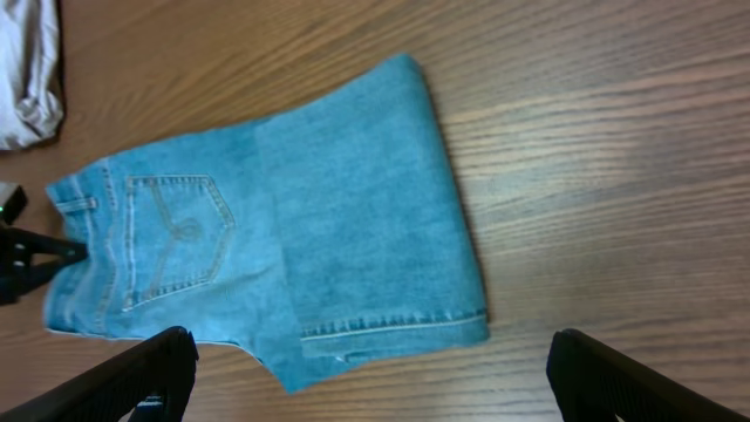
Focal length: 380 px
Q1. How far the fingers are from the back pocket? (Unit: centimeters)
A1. 36.8

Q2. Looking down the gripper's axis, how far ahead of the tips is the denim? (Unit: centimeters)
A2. 24.1

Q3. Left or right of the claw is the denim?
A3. left

